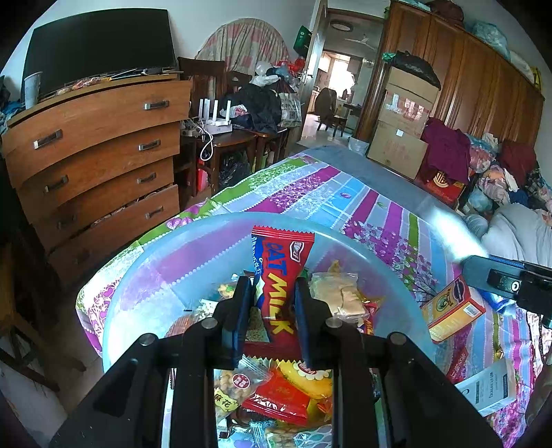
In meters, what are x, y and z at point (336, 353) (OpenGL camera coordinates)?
(0.022, -0.044, -0.064)

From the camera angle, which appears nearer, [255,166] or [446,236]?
[446,236]

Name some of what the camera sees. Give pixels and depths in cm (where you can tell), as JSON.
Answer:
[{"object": "orange cardboard box", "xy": [452, 310]}, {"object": "red oat-milk sachet", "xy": [279, 276], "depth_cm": 11.1}, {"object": "striped floral bedspread", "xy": [345, 200], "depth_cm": 66.0}, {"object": "translucent pale-blue plastic basin", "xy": [145, 276]}]

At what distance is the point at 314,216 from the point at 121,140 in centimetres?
75.5

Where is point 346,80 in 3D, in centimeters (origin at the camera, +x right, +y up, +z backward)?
(163.5, 342.6, -376.7)

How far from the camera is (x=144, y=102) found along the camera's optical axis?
0.565 meters

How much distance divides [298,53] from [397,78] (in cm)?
143.3

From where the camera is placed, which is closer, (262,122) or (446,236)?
(446,236)

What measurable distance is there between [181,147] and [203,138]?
0.204 metres

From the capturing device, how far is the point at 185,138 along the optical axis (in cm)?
105.1

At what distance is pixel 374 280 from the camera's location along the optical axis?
0.900 feet

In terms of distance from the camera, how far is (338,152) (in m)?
1.103

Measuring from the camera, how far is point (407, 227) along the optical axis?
0.646 m

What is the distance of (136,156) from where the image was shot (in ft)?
2.337

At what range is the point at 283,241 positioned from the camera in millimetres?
126

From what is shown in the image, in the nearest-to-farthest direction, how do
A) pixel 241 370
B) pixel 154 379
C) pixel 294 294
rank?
pixel 154 379
pixel 294 294
pixel 241 370

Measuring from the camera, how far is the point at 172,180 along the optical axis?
1036 millimetres

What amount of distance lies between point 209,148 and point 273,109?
77.2cm
